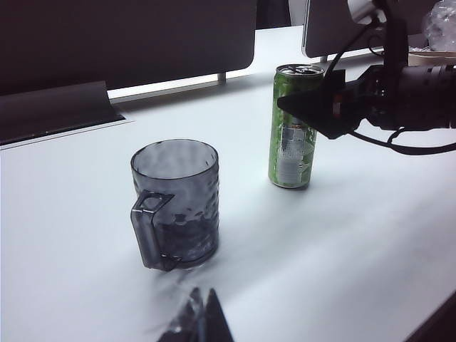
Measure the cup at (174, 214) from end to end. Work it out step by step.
Physical span: about 11.6 cm
Edges: (174, 140), (174, 267)
Span in pixels = 267 - 140 = 127 px
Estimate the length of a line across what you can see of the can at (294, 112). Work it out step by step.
Physical span: about 14.5 cm
Edges: (286, 187), (300, 64)
Span in pixels = sqrt((300 - 286)^2 + (187 - 64)^2) = 124 px
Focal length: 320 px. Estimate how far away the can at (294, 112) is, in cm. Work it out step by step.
Depth = focal length * physical span / span in pixels = 320 * 14.5 / 124 = 37.4 cm
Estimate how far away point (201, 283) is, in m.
0.283
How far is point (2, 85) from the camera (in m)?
0.578
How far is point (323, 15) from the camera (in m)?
0.964
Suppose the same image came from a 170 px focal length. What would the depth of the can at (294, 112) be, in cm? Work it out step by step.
Depth = focal length * physical span / span in pixels = 170 * 14.5 / 124 = 19.9 cm
